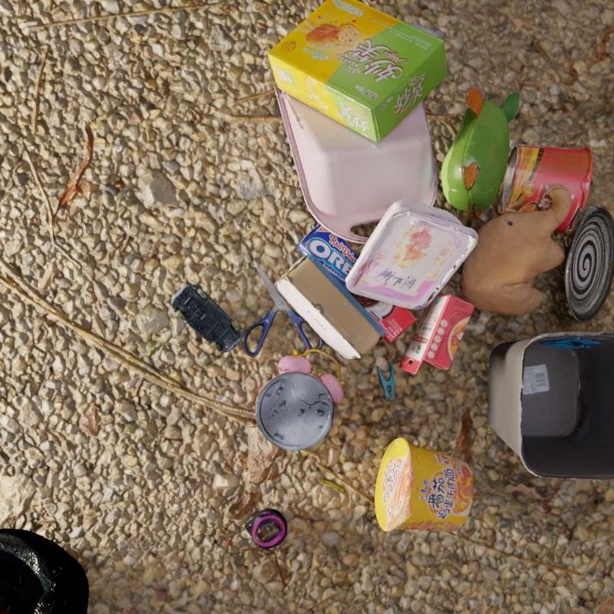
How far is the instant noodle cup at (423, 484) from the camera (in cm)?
117.1
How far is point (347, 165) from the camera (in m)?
1.11
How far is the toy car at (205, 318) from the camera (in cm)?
117.8
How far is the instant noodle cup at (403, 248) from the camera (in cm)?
111.2
